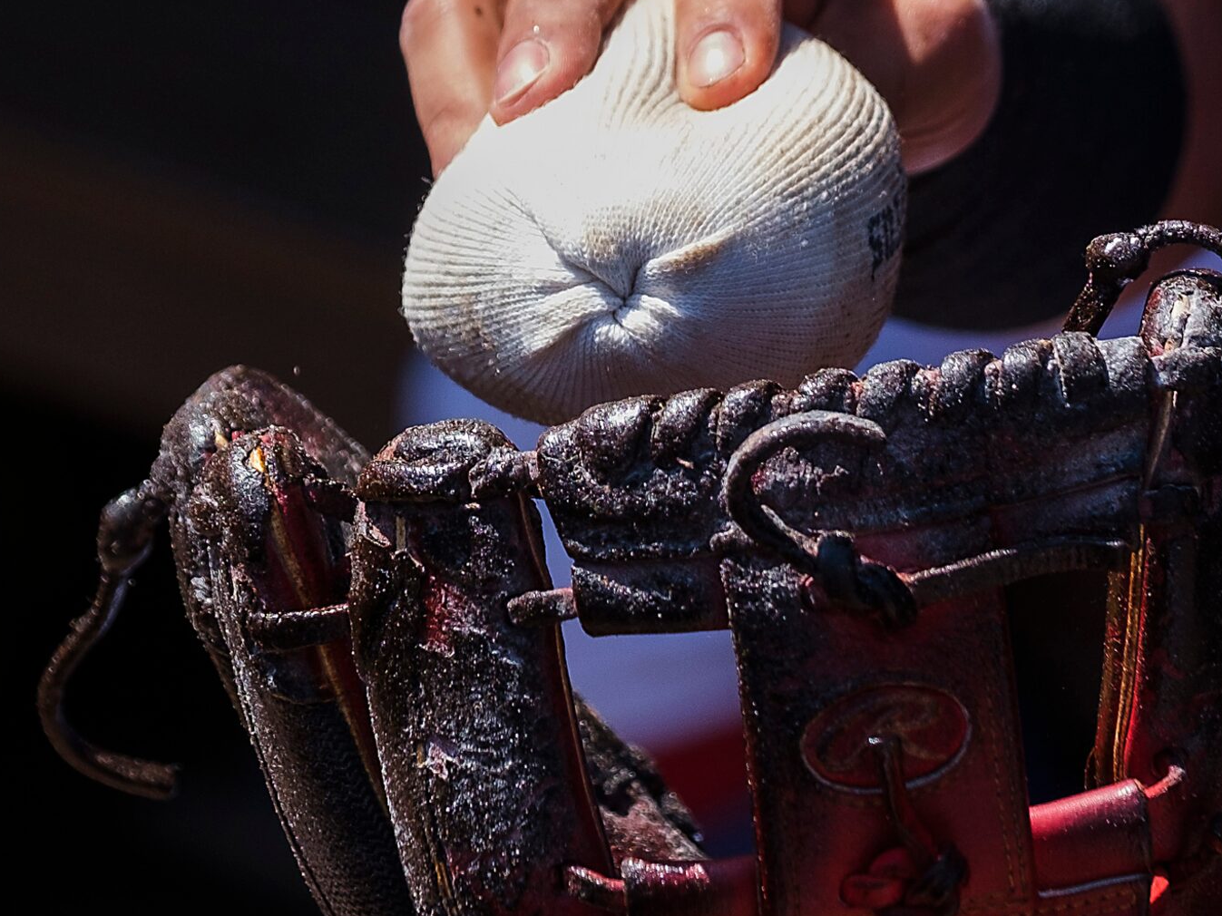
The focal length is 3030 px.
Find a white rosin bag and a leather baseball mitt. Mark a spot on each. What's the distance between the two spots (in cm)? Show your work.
White rosin bag: at (661, 232), depth: about 59.3 cm
Leather baseball mitt: at (872, 786), depth: about 56.1 cm
Gap in the image plane: about 11.4 cm
Depth gap = 59.3 - 56.1 = 3.2 cm
Total distance = sqrt(gap in the image plane^2 + depth gap^2) = sqrt(11.4^2 + 3.2^2) = 11.8 cm
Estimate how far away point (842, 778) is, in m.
0.56
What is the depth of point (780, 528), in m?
0.54
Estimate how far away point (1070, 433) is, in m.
0.55
